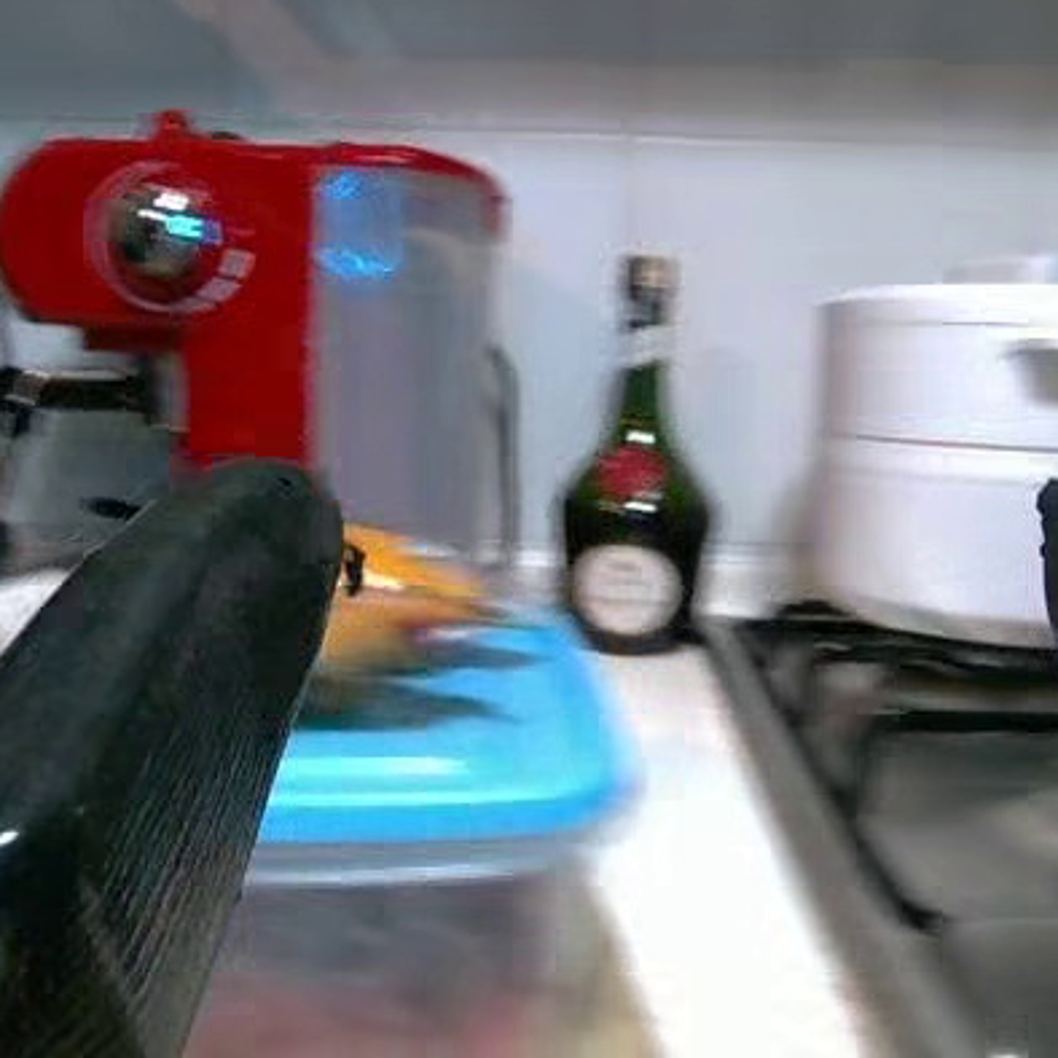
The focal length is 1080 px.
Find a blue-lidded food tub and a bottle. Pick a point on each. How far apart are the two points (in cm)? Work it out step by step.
Blue-lidded food tub: pixel (417, 908), depth ≈ 22.8 cm
Bottle: pixel (637, 519), depth ≈ 62.8 cm
Difference across the image ≈ 7.3 cm
Depth difference = 62.8 - 22.8 = 40.0 cm
Straight-line distance = √(difference across the image² + depth difference²) = √(7.3² + 40.0²) = 40.7 cm
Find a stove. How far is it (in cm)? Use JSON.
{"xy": [1002, 911], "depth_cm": 31.4}
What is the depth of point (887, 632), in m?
0.552
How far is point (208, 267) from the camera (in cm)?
52.2
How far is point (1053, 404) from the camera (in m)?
0.499
